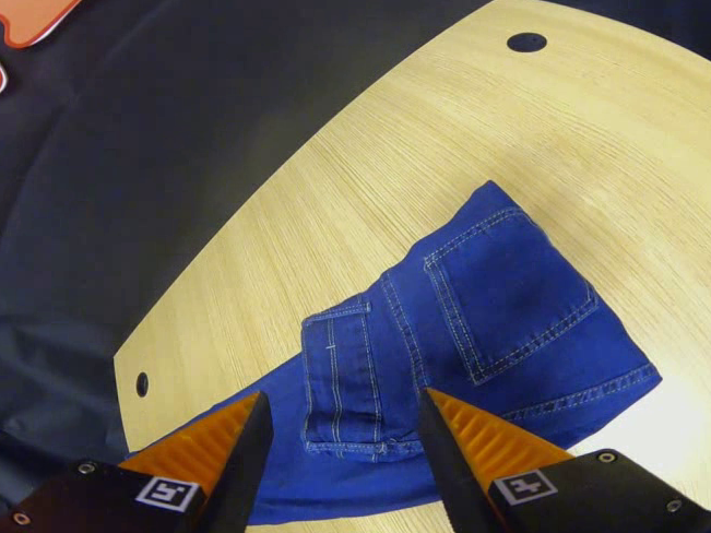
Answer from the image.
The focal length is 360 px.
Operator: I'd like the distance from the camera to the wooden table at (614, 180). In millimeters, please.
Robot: 227mm.
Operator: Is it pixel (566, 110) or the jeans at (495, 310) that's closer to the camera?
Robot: The jeans at (495, 310).
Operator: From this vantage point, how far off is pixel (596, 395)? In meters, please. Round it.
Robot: 0.17m.
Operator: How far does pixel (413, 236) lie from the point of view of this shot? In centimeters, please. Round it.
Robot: 33cm.
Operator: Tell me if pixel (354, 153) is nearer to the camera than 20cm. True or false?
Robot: False.
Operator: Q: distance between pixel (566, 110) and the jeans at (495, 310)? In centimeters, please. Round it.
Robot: 25cm.
